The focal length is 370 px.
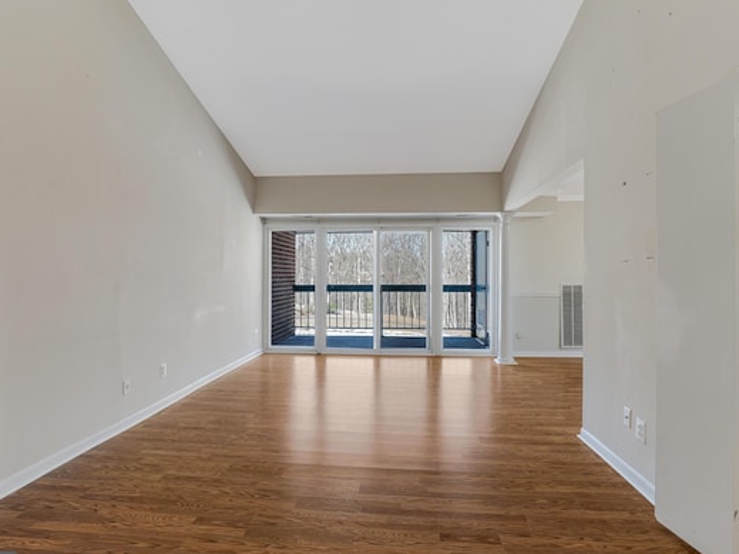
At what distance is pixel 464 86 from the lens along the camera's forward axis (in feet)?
12.4

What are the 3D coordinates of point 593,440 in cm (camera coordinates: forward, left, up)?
(268, -162, -119)

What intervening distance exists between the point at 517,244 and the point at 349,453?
4.49 m

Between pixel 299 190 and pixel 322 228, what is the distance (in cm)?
75

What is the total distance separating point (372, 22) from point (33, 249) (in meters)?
2.99

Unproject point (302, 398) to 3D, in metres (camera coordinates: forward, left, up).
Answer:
(3.84, 0.68, -1.25)

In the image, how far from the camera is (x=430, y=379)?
179 inches

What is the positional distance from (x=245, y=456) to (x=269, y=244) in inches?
158

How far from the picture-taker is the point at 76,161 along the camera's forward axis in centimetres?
260

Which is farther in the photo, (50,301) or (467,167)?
(467,167)

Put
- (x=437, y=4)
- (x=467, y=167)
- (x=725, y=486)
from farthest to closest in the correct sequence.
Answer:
(x=467, y=167), (x=437, y=4), (x=725, y=486)

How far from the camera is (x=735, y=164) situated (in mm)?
1514

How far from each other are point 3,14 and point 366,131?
3164mm

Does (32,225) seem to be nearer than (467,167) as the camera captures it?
Yes

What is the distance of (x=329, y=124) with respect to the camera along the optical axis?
14.6 feet

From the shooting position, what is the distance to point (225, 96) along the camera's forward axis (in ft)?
13.3

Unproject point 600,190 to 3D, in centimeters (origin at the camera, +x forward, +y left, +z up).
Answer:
(262, -163, 61)

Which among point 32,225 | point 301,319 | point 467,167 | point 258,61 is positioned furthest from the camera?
point 301,319

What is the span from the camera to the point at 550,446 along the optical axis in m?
2.72

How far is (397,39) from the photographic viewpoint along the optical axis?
10.8 feet

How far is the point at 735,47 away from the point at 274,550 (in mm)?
2939

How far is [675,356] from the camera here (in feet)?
5.90

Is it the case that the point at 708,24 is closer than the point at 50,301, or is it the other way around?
the point at 708,24
